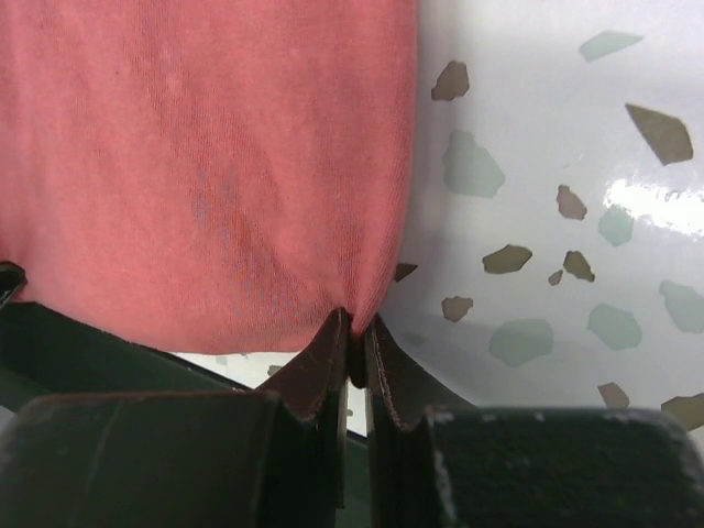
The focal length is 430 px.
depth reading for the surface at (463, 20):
105 mm
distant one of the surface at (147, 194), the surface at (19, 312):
The surface at (19, 312)
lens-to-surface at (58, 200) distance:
177 mm
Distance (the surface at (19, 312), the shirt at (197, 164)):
190 mm
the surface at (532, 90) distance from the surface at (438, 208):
39 mm
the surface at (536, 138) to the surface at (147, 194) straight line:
129 mm
